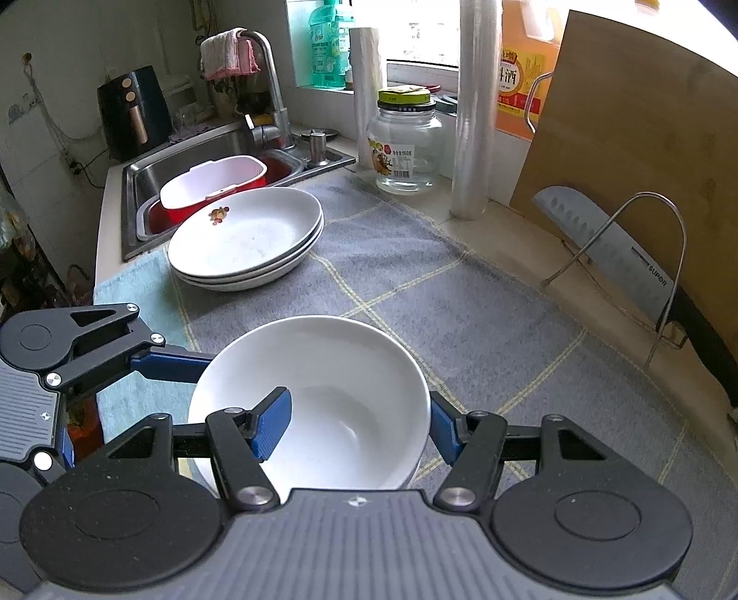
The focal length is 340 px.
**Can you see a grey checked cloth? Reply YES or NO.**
YES

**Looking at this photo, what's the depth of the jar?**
42.9 cm

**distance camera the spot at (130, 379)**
28.4 cm

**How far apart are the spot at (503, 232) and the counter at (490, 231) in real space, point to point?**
1.9 cm

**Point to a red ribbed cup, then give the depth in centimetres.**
not in the image

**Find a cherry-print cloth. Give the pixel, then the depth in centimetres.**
not in frame

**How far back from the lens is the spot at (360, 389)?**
16.4 cm

